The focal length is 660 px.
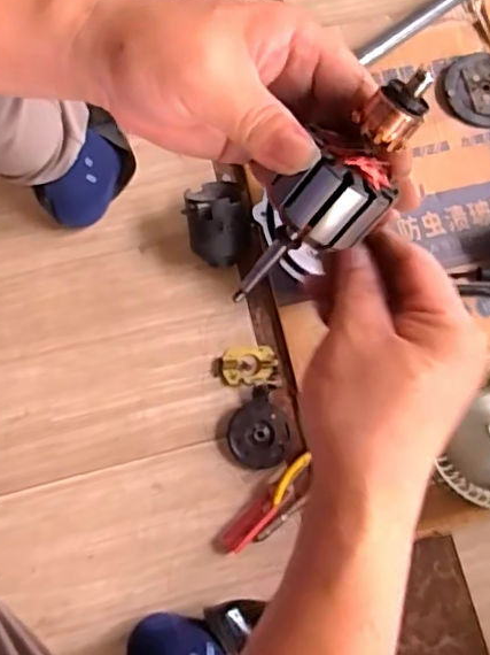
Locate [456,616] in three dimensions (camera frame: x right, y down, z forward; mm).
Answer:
(215, 287, 710)

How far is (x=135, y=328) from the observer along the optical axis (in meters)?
0.79

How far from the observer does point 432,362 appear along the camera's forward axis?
26.5cm

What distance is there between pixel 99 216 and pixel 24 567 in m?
0.40

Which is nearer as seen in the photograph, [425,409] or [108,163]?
[425,409]

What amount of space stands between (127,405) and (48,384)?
0.313ft

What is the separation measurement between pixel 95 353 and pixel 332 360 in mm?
548

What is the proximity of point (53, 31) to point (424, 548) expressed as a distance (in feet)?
2.06

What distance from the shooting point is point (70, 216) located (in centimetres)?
78.1

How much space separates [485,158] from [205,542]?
0.57m

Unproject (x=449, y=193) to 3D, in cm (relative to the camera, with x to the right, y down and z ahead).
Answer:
(25.5, -17.1, 80.1)

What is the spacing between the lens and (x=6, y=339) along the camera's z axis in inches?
31.01

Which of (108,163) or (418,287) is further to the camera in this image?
(108,163)

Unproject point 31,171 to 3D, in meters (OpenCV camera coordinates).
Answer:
(-0.201, -0.150, 0.608)

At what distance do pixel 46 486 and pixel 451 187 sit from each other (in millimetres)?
592

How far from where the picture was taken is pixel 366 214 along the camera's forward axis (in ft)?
0.85

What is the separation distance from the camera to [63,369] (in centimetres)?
77.8

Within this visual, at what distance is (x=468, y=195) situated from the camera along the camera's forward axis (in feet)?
2.62

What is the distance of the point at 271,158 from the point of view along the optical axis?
0.25 meters

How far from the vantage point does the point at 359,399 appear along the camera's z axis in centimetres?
26.7
